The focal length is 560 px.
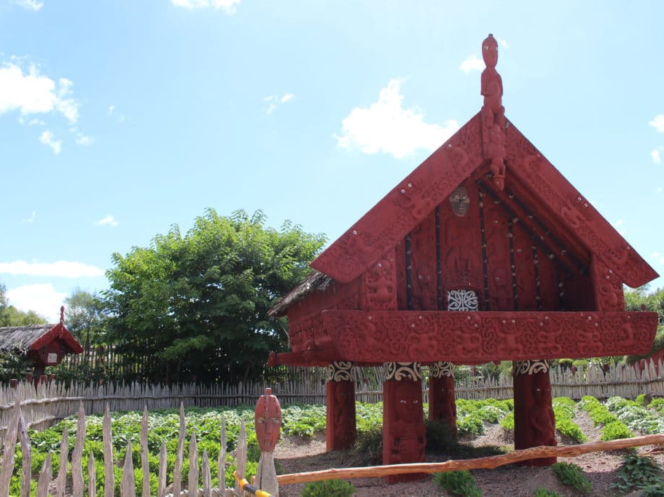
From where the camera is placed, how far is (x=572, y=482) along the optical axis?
6.17 m

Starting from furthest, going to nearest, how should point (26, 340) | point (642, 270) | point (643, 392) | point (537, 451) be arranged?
point (26, 340)
point (643, 392)
point (642, 270)
point (537, 451)

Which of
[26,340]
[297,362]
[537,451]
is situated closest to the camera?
[537,451]

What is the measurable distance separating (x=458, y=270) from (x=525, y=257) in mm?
1026

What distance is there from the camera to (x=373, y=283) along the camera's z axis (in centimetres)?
581

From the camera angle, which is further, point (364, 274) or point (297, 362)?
point (297, 362)

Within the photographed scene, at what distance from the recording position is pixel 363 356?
5458 millimetres

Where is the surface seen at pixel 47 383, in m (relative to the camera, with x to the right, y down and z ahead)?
(-8.23, 3.93, 16.41)

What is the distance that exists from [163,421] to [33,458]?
3373mm

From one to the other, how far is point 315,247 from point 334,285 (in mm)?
16380

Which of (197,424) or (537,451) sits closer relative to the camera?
(537,451)

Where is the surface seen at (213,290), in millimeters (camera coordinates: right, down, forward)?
(-4226, 1506, 20002)

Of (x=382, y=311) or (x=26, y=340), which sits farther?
(x=26, y=340)

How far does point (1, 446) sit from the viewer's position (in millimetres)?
9106

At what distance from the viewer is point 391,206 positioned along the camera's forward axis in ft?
19.8

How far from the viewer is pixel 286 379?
20.1 metres

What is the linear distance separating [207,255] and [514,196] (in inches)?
604

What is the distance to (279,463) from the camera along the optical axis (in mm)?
9090

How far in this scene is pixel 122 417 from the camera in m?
12.1

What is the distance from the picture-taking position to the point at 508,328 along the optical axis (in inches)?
237

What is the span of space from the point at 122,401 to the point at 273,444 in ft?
43.1

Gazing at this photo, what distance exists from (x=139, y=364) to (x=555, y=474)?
17.4m

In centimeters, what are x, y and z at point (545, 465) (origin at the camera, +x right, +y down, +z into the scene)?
(278, 282, 718)
